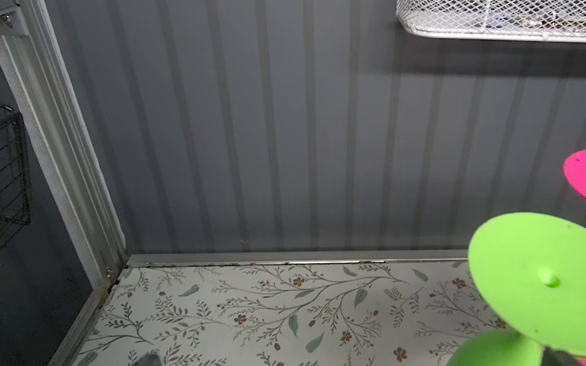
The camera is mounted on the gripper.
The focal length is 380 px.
Checking: how far is the surface at [105, 312] from my camera right now, in cm?
=> 56.9 centimetres
Estimate how far from the lens the surface at [75, 150] is. I need it in cm.
=> 56.3 centimetres
Need to know if the surface at [65, 201] is further from the camera than the surface at [142, 37]. Write 1 for yes and 0 for no.
=> 1
Tell me which of the surface at [279, 92] and the surface at [316, 270] is more distant from the lens.
=> The surface at [316, 270]
Say whether the surface at [526, 178] is located less than 29 centimetres from the camera that shot this. Write 1 for yes and 0 for no.
=> 0
Judging from the image, how far is the surface at [105, 312] from the surface at [142, 37], in cm?
=> 34.3 centimetres
Find the real distance, not the image one, between the surface at [526, 178] and the surface at [75, 150]. I need it in cm.
=> 64.7 centimetres
